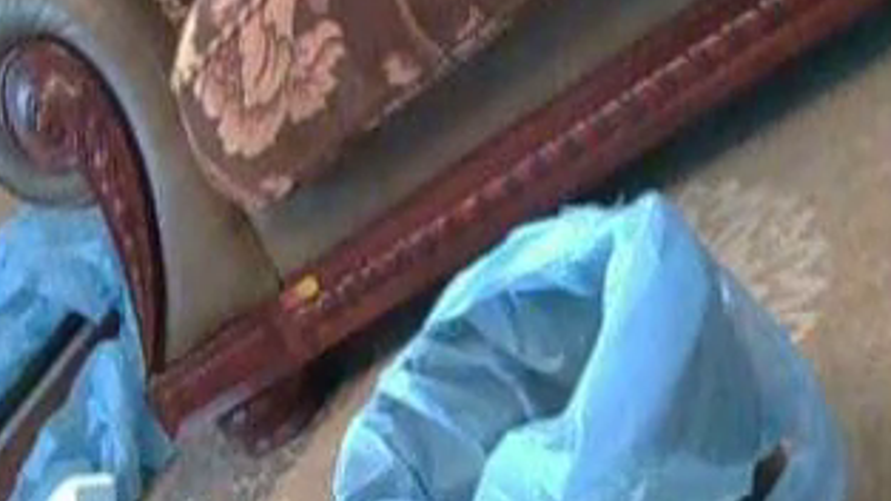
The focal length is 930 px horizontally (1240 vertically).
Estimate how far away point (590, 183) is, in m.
1.071
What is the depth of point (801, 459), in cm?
41.6
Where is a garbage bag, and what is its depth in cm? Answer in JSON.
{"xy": [545, 468], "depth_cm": 38.1}
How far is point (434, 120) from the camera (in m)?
1.086
